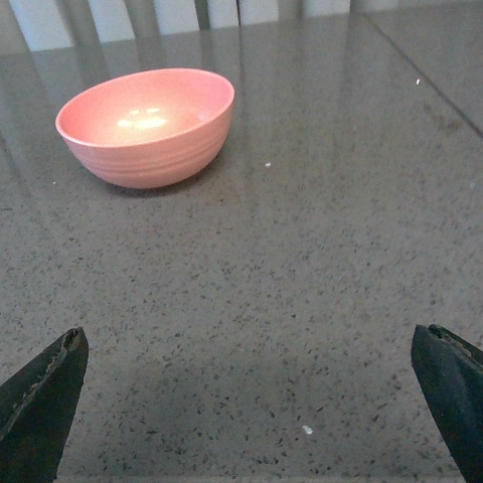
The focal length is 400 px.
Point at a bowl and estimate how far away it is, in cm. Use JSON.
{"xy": [146, 125], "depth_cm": 36.3}
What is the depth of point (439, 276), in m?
0.214
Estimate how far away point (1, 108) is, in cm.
48.8
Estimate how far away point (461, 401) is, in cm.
8.2
